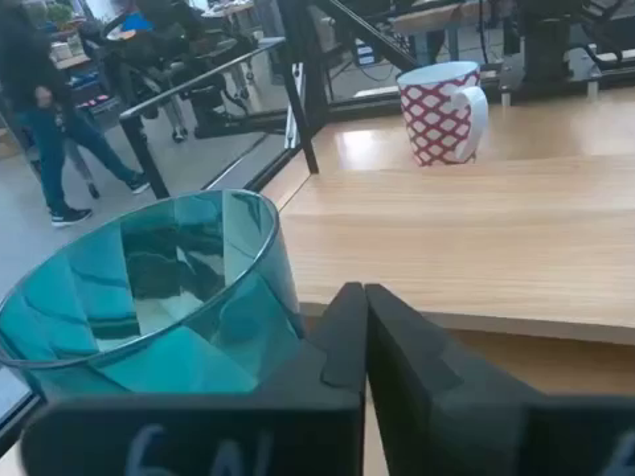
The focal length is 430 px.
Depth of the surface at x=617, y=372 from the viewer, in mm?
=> I'd say 229 millimetres.
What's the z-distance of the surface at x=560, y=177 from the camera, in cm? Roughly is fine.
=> I'd estimate 34 centimetres.
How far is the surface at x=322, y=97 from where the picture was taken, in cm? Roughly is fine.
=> Roughly 75 centimetres.
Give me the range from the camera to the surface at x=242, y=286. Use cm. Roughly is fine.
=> Looks like 13 centimetres.
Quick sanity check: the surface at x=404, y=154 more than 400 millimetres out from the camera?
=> yep
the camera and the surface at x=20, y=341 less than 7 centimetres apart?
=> nope
